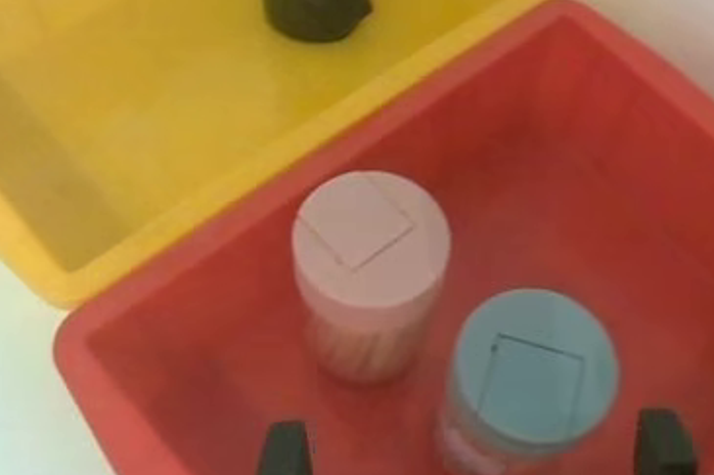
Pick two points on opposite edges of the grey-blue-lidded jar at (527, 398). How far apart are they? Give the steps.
Actual size ≈ 4.6 cm
Edge pixels: (462, 333), (574, 445)
Size in pixels = √((574 − 462)² + (445 − 333)²) = 158 px
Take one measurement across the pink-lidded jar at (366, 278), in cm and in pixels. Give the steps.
Actual size ≈ 4.5 cm
Edge pixels: (296, 278), (443, 278)
Size in pixels = 443 − 296 = 147 px
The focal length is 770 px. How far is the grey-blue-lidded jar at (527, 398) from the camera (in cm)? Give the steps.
Distance = focal length × actual size / size in pixels = 770 × 4.6 / 158 = 22.4 cm
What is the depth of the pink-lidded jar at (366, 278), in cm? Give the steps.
Distance = focal length × actual size / size in pixels = 770 × 4.5 / 147 = 23.6 cm
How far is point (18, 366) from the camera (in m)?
0.297
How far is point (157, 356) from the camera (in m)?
0.271
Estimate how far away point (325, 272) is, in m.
0.236
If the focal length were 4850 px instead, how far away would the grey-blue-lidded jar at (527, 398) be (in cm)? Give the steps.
Distance = focal length × actual size / size in pixels = 4850 × 4.6 / 158 = 141.2 cm
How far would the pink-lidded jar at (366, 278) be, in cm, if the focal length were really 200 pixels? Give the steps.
Distance = focal length × actual size / size in pixels = 200 × 4.5 / 147 = 6.1 cm
